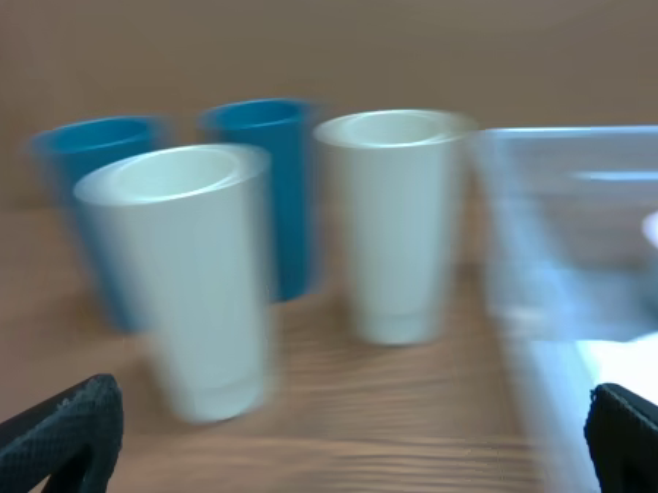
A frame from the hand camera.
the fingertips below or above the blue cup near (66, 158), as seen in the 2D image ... below
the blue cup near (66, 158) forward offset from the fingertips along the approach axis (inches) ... 9.5
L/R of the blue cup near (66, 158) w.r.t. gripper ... left
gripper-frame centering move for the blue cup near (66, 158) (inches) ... left 7.9, down 1.0
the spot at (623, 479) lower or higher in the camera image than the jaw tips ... lower
